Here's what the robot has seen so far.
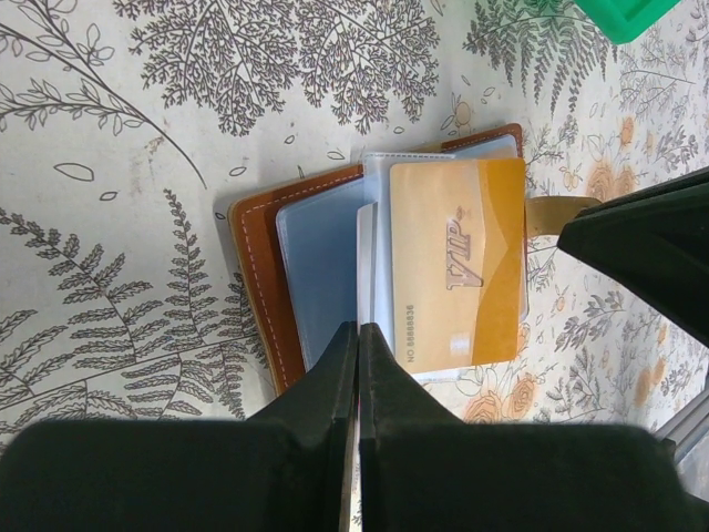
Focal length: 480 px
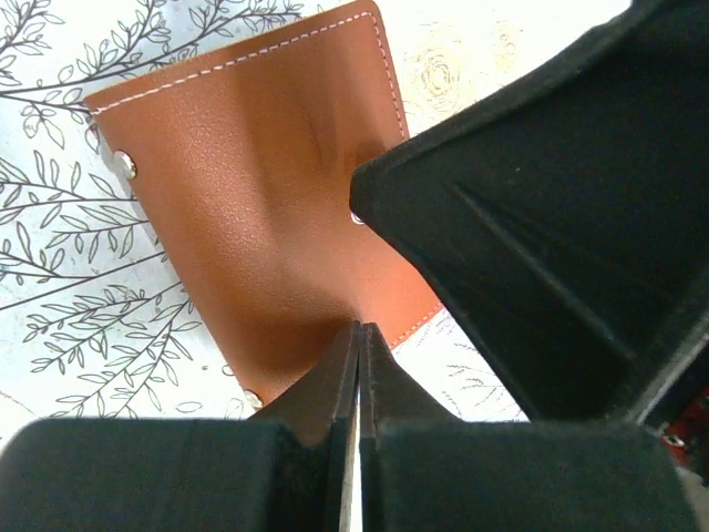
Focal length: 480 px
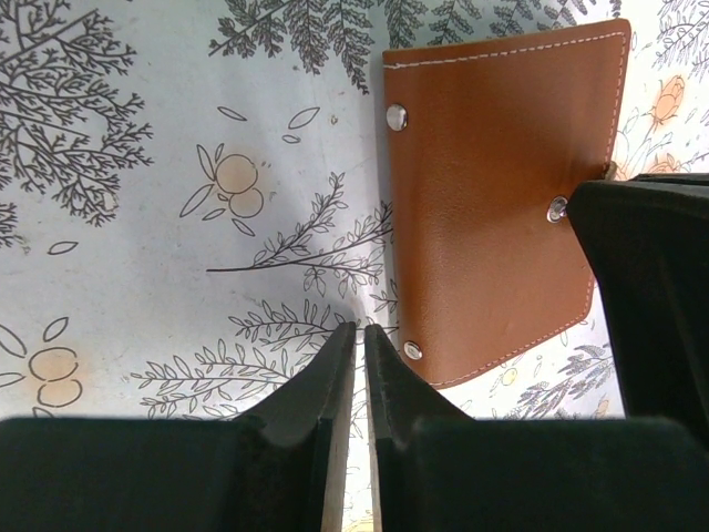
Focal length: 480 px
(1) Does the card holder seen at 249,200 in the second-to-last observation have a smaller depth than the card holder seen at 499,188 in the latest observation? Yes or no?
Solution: Yes
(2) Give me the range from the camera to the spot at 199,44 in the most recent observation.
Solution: 10.2 cm
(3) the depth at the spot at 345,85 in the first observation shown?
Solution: 16.7 cm
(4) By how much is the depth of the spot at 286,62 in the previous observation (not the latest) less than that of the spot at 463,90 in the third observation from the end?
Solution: 9.1 cm
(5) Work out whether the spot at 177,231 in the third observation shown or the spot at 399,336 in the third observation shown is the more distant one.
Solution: The spot at 399,336 in the third observation shown
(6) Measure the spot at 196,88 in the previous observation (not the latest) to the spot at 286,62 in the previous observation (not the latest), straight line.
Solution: 2.3 cm
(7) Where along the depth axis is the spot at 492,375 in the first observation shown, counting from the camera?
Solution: 25.5 cm
